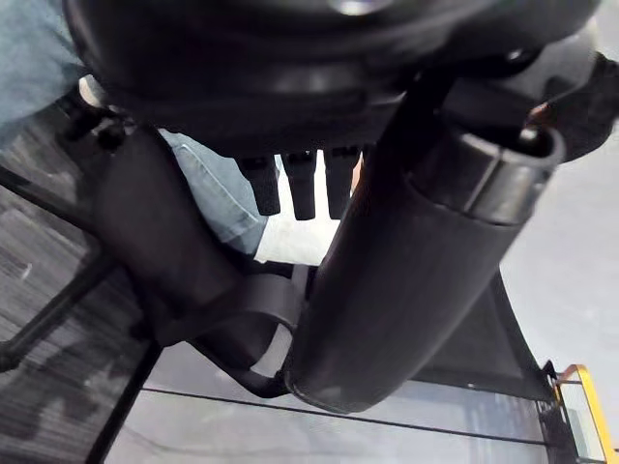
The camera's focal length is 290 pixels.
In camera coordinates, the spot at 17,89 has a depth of 36.8 cm.
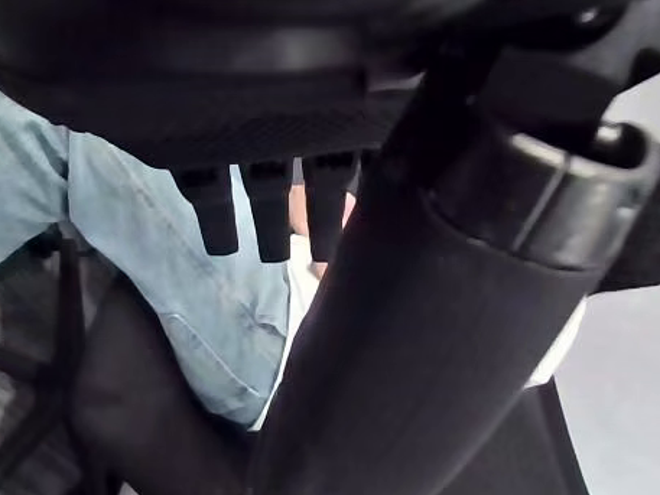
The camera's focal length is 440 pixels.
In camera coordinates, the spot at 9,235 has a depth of 45.5 cm.
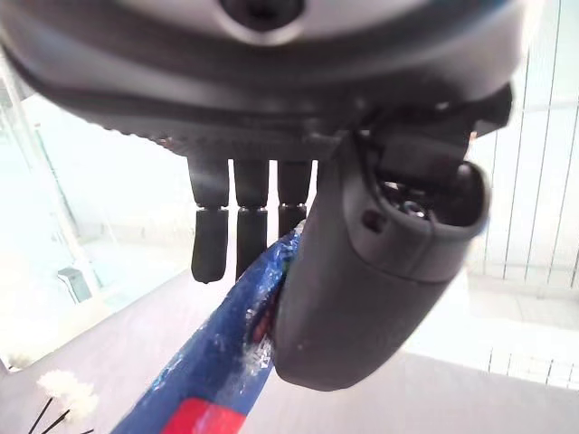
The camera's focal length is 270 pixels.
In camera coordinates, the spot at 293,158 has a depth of 7.0 cm.
